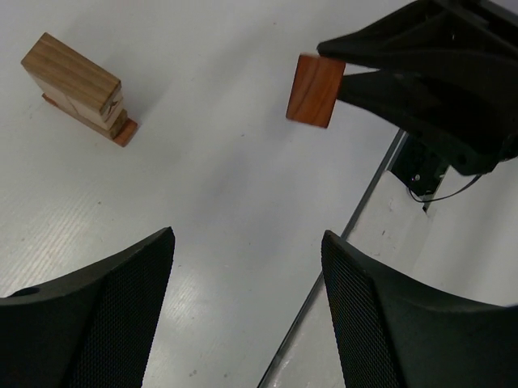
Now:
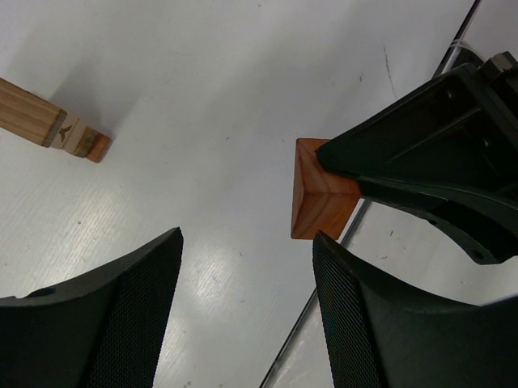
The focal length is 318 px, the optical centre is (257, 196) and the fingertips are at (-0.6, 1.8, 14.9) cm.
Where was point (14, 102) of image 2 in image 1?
[81, 70]
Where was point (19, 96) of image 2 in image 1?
[86, 65]
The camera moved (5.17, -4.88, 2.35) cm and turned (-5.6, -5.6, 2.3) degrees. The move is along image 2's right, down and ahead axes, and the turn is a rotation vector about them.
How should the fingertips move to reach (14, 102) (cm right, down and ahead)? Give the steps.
In image 1: (81, 70)
Lens distortion: small
With the camera's turn undone = (81, 70) rotated by (5.6, 5.6, -2.3) degrees = (108, 46)
Shift in x = 108 − 14 = 94 px
Pixels from centre = 108 − 257 = -149 px
Depth = (focal length × move right − pixels from centre × move ahead) ÷ shift = (318 × 5.17 − (-149) × 2.35) ÷ 94 = (1644.06 − (-350.15)) ÷ 94 = 1994.21 ÷ 94 = 21.2 cm
Right of the camera ≈ -16.4 cm
Down from the camera ≈ -6.4 cm
From the fingertips = (right, down, depth) − fingertips = (-16.4, -6.4, 21.2) − (-0.6, 1.8, 14.9) = (-15.8, -8.2, 6.3) cm
If I closed now, would that point be between the fingertips? no
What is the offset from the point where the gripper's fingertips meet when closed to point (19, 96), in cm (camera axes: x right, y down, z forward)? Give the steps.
In image 1: (86, 65)
Lens distortion: small
With the camera's turn undone = (86, 65) rotated by (5.6, 5.6, -2.3) degrees = (112, 41)
Shift in x = 112 − 19 = 93 px
Pixels from centre = 112 − 257 = -145 px
Depth = (focal length × move right − pixels from centre × move ahead) ÷ shift = (318 × 5.17 − (-145) × 2.35) ÷ 93 = (1644.06 − (-340.75)) ÷ 93 = 1984.81 ÷ 93 = 21.3 cm
Right of the camera ≈ -16.2 cm
Down from the camera ≈ -6.8 cm
From the fingertips = (right, down, depth) − fingertips = (-16.2, -6.8, 21.3) − (-0.6, 1.8, 14.9) = (-15.6, -8.6, 6.4) cm
If I closed now, would that point be between the fingertips? no
